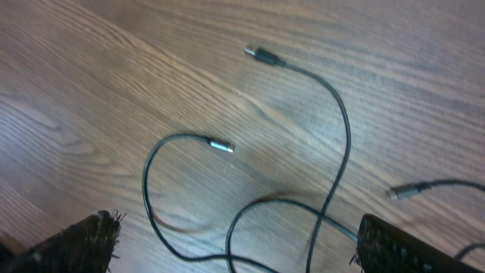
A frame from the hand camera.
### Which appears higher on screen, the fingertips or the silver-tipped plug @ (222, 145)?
The silver-tipped plug @ (222, 145)

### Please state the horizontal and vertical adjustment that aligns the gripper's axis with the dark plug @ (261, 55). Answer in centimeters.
2.3 cm right and 3.6 cm up

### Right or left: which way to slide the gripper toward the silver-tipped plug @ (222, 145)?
Left

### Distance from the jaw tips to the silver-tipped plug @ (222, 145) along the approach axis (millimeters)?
~195 mm

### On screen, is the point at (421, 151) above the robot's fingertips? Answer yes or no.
Yes

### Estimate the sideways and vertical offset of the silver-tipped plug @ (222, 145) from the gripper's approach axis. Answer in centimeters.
2.3 cm left and 6.5 cm down

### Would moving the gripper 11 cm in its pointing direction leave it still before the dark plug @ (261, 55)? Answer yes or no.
Yes

